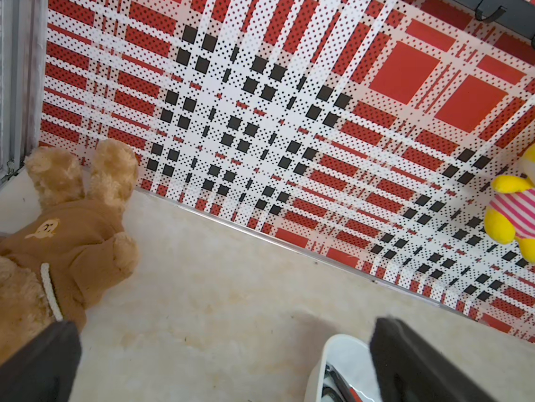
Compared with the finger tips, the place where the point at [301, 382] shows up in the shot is lower.
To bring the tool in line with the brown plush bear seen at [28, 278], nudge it left.
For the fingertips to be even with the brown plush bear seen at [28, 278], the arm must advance 15.2cm.
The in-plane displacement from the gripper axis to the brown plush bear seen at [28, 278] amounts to 17.9cm left and 14.0cm down.
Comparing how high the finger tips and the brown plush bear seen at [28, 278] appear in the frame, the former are lower.
